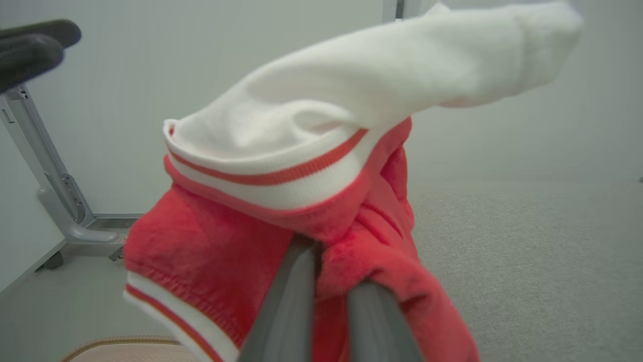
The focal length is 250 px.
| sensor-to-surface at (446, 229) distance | 334 millimetres |
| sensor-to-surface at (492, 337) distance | 214 millimetres |
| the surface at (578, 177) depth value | 702 millimetres |
